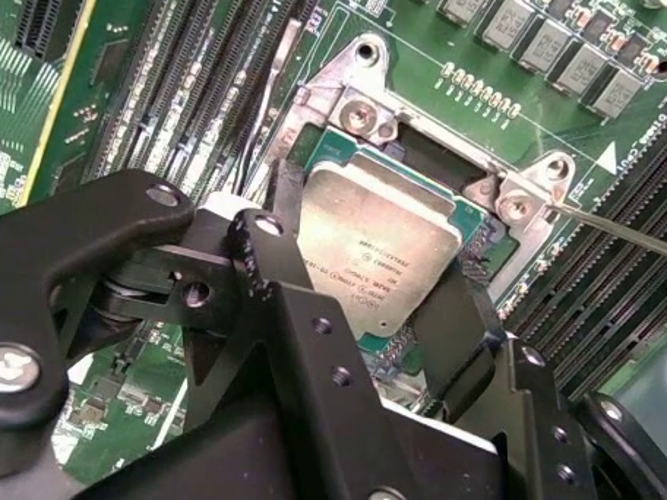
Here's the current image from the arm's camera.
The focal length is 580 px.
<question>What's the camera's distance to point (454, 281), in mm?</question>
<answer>145 millimeters</answer>
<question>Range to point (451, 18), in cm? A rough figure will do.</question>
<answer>13 centimeters</answer>
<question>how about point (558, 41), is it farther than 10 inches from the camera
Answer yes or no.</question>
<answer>No</answer>
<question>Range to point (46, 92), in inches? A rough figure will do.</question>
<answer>6 inches</answer>
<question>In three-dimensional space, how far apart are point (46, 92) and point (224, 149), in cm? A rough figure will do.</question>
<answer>5 centimeters</answer>
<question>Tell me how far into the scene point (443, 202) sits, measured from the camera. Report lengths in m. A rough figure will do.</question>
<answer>0.14 meters</answer>
